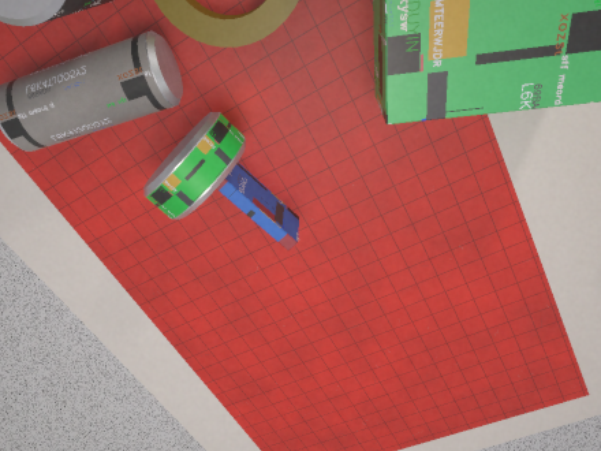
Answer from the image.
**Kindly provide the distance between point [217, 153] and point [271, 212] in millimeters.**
79

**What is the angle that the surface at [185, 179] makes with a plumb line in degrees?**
82

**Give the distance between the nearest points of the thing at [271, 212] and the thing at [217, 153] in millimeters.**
4

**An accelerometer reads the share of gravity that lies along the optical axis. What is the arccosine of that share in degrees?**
28

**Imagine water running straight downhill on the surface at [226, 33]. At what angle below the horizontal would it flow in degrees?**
0

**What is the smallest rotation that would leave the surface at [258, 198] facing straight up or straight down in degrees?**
89

